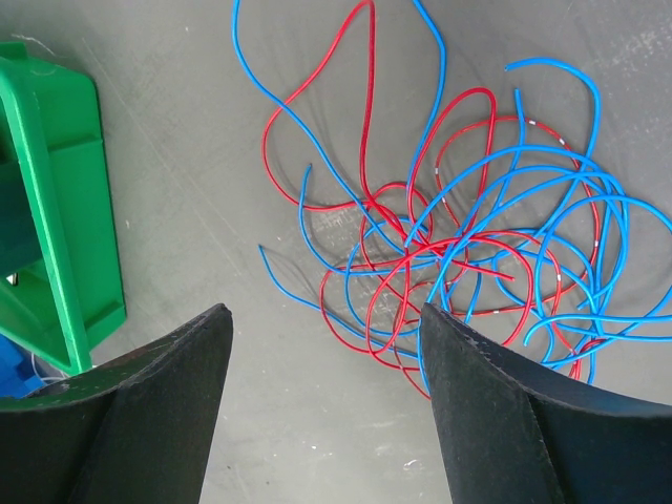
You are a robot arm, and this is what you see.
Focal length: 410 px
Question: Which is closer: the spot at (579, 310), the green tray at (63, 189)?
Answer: the spot at (579, 310)

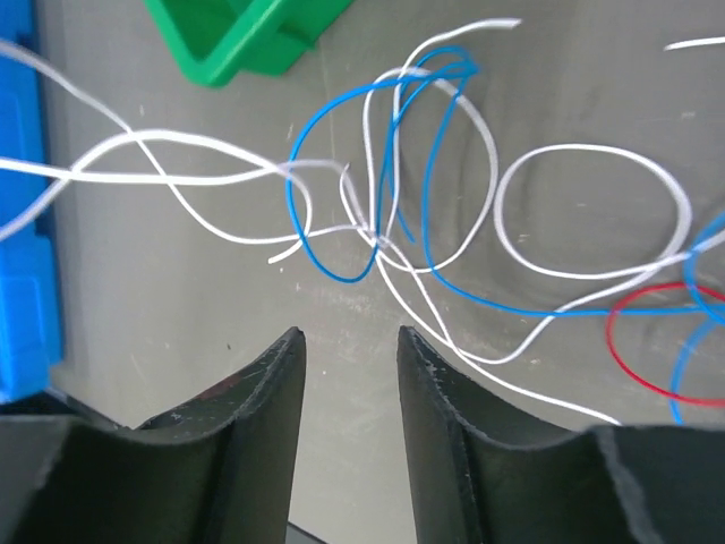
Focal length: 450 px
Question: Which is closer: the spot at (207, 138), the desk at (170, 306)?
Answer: the spot at (207, 138)

